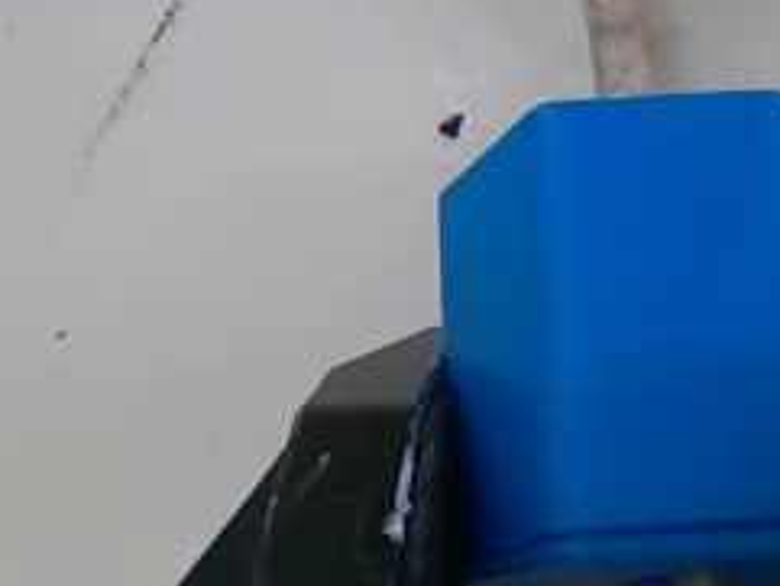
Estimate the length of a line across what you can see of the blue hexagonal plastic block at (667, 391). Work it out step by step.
True span ≈ 3.1 cm
Edge pixels: (653, 99), (677, 578)
Span in the image = √((677 − 653)² + (578 − 99)²) = 480 px
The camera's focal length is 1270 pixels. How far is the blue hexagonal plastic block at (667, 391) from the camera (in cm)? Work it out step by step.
Depth = focal length × true span / span in the image = 1270 × 3.1 / 480 = 8.2 cm
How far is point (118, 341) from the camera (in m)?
0.113
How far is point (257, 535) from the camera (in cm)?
7.0
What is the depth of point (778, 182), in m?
0.082
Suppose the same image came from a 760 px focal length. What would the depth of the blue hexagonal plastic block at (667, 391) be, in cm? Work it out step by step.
Depth = focal length × true span / span in the image = 760 × 3.1 / 480 = 4.9 cm
